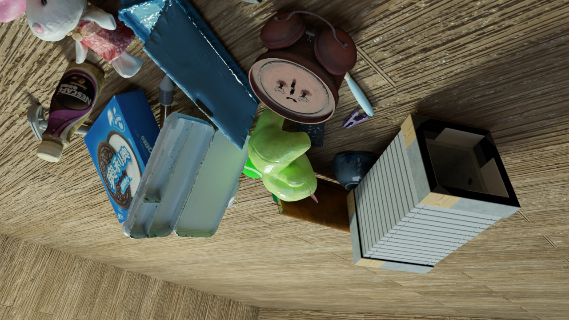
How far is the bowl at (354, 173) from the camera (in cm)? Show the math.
Edges: (372, 153), (345, 188)
Physical size across the view ≈ 8.9 cm
Apparent size = sqrt((372 - 345)^2 + (188 - 153)^2) = 44 px
Focal length ≈ 410 px
Depth = focal length * physical size / apparent size = 410 * 8.9 / 44 = 82.9 cm
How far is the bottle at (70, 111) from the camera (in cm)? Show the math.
Edges: (89, 62), (48, 161)
Physical size across the view ≈ 16.7 cm
Apparent size = sqrt((89 - 48)^2 + (161 - 62)^2) = 107 px
Depth = focal length * physical size / apparent size = 410 * 16.7 / 107 = 64.0 cm
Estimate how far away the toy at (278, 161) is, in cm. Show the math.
Edges: (268, 108), (284, 201)
Physical size across the view ≈ 16.3 cm
Apparent size = sqrt((284 - 268)^2 + (201 - 108)^2) = 94 px
Depth = focal length * physical size / apparent size = 410 * 16.3 / 94 = 71.1 cm
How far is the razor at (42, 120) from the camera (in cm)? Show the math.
Edges: (27, 110), (85, 134)
Physical size across the view ≈ 13.0 cm
Apparent size = sqrt((85 - 27)^2 + (134 - 110)^2) = 63 px
Depth = focal length * physical size / apparent size = 410 * 13.0 / 63 = 84.6 cm
